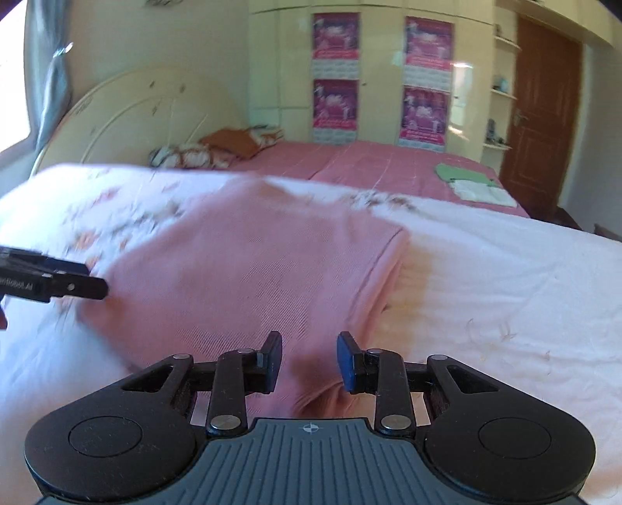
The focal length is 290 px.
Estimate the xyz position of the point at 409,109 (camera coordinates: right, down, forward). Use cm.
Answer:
(76.3, -125.4, 194.4)

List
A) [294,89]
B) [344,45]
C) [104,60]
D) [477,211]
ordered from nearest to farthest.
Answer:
[477,211]
[104,60]
[344,45]
[294,89]

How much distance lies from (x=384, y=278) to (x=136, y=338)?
16.9 cm

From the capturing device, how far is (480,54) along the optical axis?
1474 mm

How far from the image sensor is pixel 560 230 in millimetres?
315

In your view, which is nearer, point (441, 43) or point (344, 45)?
point (441, 43)

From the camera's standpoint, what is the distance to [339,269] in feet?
0.62

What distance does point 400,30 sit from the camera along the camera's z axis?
1571 millimetres

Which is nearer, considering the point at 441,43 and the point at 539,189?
the point at 441,43

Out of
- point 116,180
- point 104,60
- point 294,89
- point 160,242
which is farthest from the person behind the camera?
point 294,89

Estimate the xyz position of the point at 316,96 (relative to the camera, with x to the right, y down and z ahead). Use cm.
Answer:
(4.0, -141.5, 208.7)

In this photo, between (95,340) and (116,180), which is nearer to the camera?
(95,340)

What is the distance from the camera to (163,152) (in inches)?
50.94

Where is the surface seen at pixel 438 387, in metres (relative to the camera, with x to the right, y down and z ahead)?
(0.035, 0.033, 0.071)

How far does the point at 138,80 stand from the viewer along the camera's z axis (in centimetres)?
109.6

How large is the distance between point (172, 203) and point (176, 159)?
1.08 m

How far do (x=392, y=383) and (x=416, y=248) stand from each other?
229 mm

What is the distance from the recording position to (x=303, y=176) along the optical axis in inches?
51.69

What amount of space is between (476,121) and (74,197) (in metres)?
2.49

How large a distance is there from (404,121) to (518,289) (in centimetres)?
221.3

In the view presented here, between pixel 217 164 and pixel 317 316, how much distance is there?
58.01 inches

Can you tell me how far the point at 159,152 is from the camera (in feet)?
4.29

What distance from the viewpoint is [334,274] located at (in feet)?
0.61
